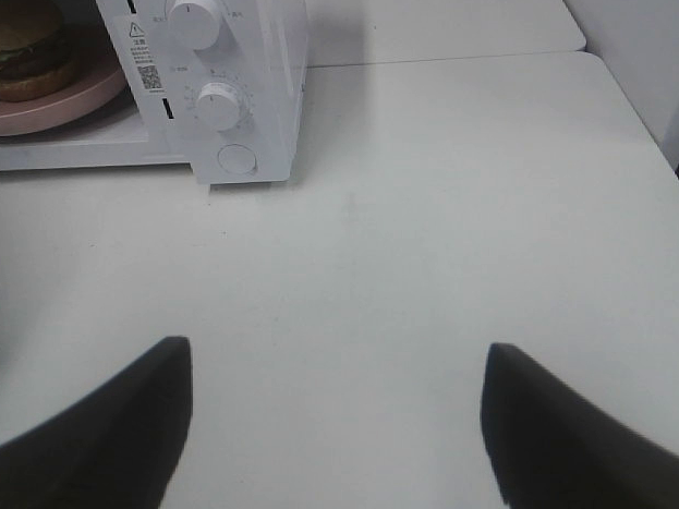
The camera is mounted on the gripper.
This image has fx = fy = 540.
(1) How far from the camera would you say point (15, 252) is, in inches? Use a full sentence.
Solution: The depth of point (15, 252) is 20.0 inches.
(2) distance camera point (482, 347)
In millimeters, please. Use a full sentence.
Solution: Seen from the camera, point (482, 347) lies at a depth of 401 millimeters.
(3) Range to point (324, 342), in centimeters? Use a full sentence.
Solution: In this image, the depth of point (324, 342) is roughly 41.5 centimeters.
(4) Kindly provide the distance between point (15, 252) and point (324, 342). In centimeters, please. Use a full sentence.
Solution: The straight-line distance between point (15, 252) and point (324, 342) is 30.9 centimeters.
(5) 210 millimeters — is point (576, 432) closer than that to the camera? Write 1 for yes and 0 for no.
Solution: 1
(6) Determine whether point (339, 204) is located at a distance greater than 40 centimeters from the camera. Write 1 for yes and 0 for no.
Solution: 1
